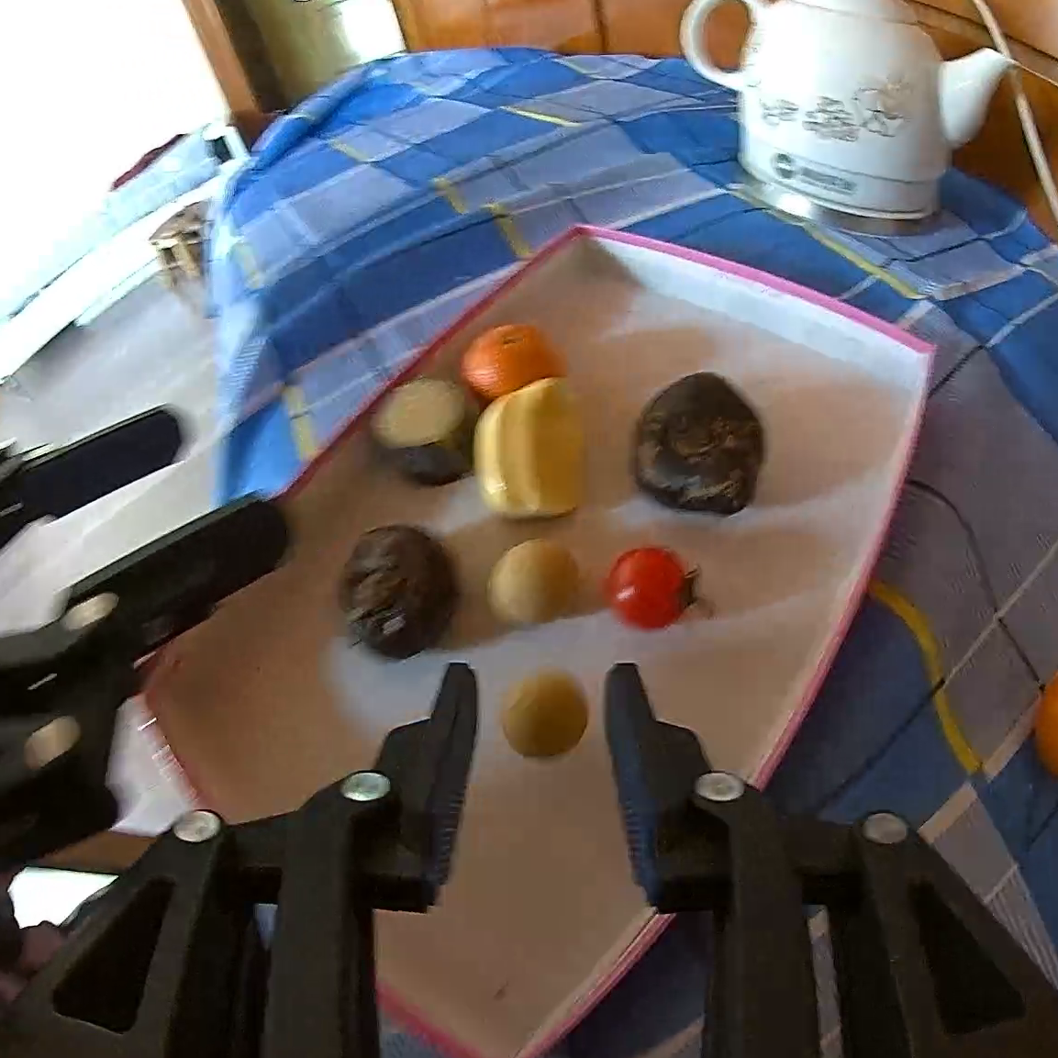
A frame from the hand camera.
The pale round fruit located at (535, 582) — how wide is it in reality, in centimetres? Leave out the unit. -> 3.0
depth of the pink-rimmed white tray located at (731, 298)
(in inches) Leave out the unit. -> 9.4
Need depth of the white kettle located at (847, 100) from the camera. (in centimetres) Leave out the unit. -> 21.6
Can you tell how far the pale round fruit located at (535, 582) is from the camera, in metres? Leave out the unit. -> 0.171
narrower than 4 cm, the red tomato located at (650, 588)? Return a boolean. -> True
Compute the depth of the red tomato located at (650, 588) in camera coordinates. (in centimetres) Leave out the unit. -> 16.3
